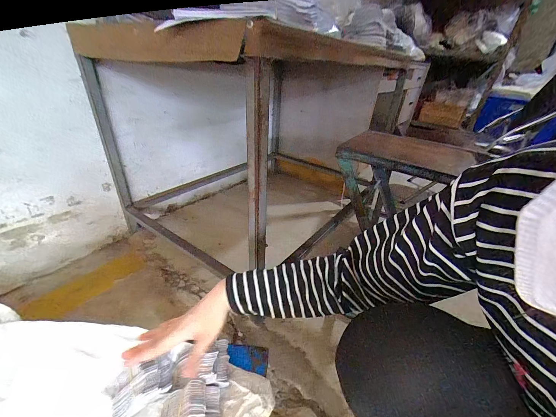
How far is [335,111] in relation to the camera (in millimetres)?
1263

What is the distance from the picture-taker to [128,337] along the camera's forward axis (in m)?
0.499

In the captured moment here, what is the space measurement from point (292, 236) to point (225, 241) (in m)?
0.287

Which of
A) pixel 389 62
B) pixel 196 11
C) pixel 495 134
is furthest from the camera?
pixel 495 134

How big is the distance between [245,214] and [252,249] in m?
0.681

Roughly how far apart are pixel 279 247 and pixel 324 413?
569 mm

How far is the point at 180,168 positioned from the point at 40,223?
0.515 meters

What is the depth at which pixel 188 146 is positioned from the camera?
1146mm

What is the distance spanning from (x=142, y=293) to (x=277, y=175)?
103.3 cm

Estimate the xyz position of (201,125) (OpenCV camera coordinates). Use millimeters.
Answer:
(-364, -393, 1200)

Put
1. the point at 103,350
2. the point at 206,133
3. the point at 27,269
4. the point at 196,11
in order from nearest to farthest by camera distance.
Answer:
1. the point at 196,11
2. the point at 103,350
3. the point at 27,269
4. the point at 206,133

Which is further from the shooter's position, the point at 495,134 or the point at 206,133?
the point at 495,134

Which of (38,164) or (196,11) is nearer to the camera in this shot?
(196,11)

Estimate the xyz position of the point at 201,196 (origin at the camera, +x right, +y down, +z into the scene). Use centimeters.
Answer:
(-38.8, -5.9, 128.6)

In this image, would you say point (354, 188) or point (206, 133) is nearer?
point (354, 188)

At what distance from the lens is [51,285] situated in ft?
2.742

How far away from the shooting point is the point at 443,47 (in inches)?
69.57

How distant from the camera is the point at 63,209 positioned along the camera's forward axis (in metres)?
0.832

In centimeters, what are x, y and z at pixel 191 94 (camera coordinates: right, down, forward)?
(-34.5, -45.6, 101.4)

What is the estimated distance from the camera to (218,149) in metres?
1.368

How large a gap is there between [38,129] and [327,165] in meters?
1.367

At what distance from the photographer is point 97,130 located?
2.740 feet

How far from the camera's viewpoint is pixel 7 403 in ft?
1.348
